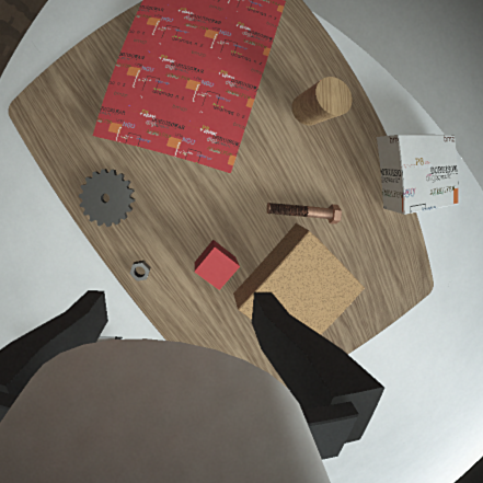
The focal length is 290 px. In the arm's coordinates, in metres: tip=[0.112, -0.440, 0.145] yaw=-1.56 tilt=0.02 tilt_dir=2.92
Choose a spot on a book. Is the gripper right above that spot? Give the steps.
Book: at (191, 73)
Where the gripper would land: (187, 245)
Offset right in the image ≈ 0.004 m
Offset up in the image ≈ 0.146 m
Image right, in the arm's axes = (cos(yaw), sin(yaw)) = (cos(-1.56), sin(-1.56)) = (0.011, -1.000)
Image up, in the arm's axes = (-sin(yaw), cos(yaw)) = (1.000, 0.011)
Move = offset right · image right + offset up · image up = 0.004 · (0.011, -1.000) + 0.146 · (1.000, 0.011) = (0.146, -0.002) m
New position = tip + move = (0.112, -0.440) + (0.146, -0.002) = (0.258, -0.442) m
Length of the move = √(0.146² + (-0.002)²) = 0.146 m
Lined up (within 0.02 m)? 0.146 ≥ 0.02, so no
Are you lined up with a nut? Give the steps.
Nut: at (144, 266)
Where the gripper would land: (187, 245)
Offset right in the image ≈ -0.038 m
Offset up in the image ≈ -0.018 m
Image right, in the arm's axes = (cos(yaw), sin(yaw)) = (cos(-1.56), sin(-1.56)) = (0.011, -1.000)
Image up, in the arm's axes = (-sin(yaw), cos(yaw)) = (1.000, 0.011)
Move = offset right · image right + offset up · image up = -0.038 · (0.011, -1.000) + (-0.018) · (1.000, 0.011) = (-0.018, 0.038) m
New position = tip + move = (0.112, -0.440) + (-0.018, 0.038) = (0.094, -0.402) m
Length of the move = √((-0.018)² + 0.038²) = 0.042 m
Lined up (within 0.02 m)? 0.042 ≥ 0.02, so no
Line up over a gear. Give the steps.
Gear: at (113, 191)
Where the gripper would land: (187, 245)
Offset right in the image ≈ -0.062 m
Offset up in the image ≈ 0.050 m
Image right, in the arm's axes = (cos(yaw), sin(yaw)) = (cos(-1.56), sin(-1.56)) = (0.011, -1.000)
Image up, in the arm's axes = (-sin(yaw), cos(yaw)) = (1.000, 0.011)
Move = offset right · image right + offset up · image up = -0.062 · (0.011, -1.000) + 0.050 · (1.000, 0.011) = (0.049, 0.063) m
New position = tip + move = (0.112, -0.440) + (0.049, 0.063) = (0.161, -0.377) m
Length of the move = √(0.049² + 0.063²) = 0.080 m
Already lined up (within 0.02 m)? 0.080 ≥ 0.02, so no
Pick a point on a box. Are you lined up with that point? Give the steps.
Box: at (302, 280)
Where the gripper would land: (187, 245)
Offset right in the image ≈ 0.096 m
Offset up in the image ≈ -0.021 m
Image right, in the arm's axes = (cos(yaw), sin(yaw)) = (cos(-1.56), sin(-1.56)) = (0.011, -1.000)
Image up, in the arm's axes = (-sin(yaw), cos(yaw)) = (1.000, 0.011)
Move = offset right · image right + offset up · image up = 0.096 · (0.011, -1.000) + (-0.021) · (1.000, 0.011) = (-0.020, -0.096) m
New position = tip + move = (0.112, -0.440) + (-0.020, -0.096) = (0.092, -0.536) m
Length of the move = √((-0.020)² + (-0.096)²) = 0.098 m
Lined up (within 0.02 m)? 0.098 ≥ 0.02, so no
